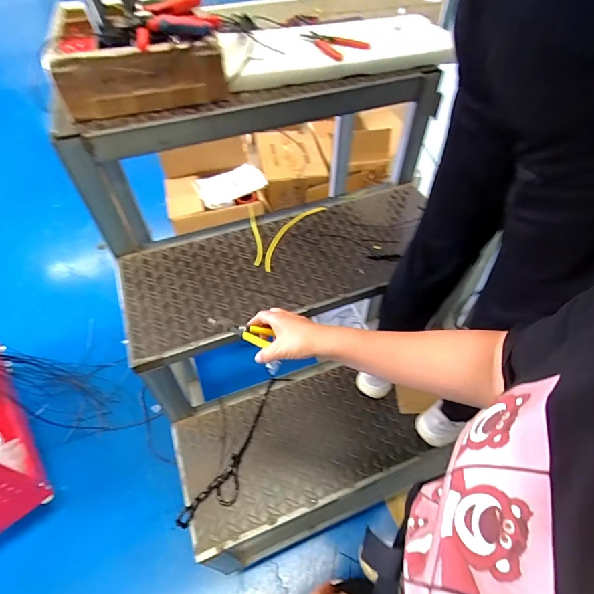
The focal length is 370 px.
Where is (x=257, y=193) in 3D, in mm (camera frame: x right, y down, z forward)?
(-197, -511, 1845)

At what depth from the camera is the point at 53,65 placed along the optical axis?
0.586 m

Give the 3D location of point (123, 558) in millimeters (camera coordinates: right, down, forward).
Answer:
(-547, 826, 1177)

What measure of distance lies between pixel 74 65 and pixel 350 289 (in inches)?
24.39

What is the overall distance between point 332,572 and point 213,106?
1287mm

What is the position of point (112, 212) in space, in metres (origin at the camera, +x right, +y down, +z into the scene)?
(-0.376, -0.172, 0.758)

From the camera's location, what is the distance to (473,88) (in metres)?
0.480

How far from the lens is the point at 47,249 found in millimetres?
1965

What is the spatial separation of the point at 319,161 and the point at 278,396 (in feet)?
4.993

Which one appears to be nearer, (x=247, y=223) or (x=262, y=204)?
(x=247, y=223)

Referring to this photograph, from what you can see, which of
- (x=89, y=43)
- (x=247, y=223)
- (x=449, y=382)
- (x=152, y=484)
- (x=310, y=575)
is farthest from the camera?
(x=152, y=484)

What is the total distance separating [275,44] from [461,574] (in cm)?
88.2

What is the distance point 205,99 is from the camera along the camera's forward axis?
70.5 centimetres

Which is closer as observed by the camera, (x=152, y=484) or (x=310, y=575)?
(x=310, y=575)

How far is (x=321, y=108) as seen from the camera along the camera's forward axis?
77.3 centimetres

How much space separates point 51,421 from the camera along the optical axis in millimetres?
1293

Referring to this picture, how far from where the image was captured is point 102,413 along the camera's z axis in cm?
138.4

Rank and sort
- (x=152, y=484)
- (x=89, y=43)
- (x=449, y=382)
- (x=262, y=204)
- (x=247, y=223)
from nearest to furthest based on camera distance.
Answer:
1. (x=449, y=382)
2. (x=89, y=43)
3. (x=247, y=223)
4. (x=152, y=484)
5. (x=262, y=204)

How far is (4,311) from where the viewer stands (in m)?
1.786

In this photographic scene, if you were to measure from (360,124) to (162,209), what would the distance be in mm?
1157

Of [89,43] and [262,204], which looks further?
[262,204]

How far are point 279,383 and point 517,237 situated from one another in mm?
686

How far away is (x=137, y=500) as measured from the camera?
4.105ft
